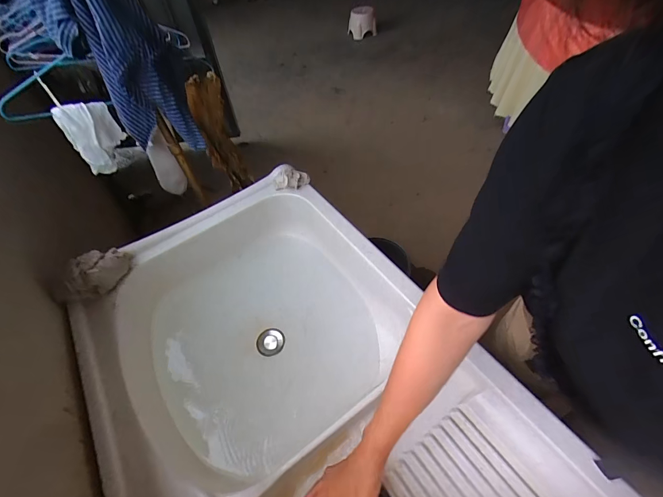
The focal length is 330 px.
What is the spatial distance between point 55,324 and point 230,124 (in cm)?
177.9

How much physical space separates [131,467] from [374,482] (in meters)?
0.357

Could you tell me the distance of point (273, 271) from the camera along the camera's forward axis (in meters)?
0.880

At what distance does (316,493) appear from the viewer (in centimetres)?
48.3

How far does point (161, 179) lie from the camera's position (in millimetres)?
1190

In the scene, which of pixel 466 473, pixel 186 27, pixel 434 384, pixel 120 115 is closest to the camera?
pixel 434 384

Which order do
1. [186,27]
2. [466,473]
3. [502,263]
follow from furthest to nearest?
1. [186,27]
2. [466,473]
3. [502,263]

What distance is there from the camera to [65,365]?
0.561 m

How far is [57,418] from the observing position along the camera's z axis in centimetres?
48.7

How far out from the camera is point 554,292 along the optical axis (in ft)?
0.941

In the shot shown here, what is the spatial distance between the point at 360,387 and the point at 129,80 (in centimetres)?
74.0

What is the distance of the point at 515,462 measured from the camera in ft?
1.600

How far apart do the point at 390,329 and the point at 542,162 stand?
52.3cm

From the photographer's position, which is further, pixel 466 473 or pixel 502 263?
pixel 466 473

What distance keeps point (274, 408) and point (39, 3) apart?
828mm

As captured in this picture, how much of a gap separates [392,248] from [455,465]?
0.883 metres

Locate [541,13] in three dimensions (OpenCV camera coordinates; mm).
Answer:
(900, -1009, 1407)

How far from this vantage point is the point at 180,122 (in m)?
0.691

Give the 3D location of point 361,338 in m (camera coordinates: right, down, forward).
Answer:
(0.069, 0.205, 0.748)

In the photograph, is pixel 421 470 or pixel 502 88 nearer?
pixel 421 470

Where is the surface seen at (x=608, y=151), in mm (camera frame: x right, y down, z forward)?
(172, -61, 204)

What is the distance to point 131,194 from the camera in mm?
2017

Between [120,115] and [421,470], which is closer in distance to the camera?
[421,470]
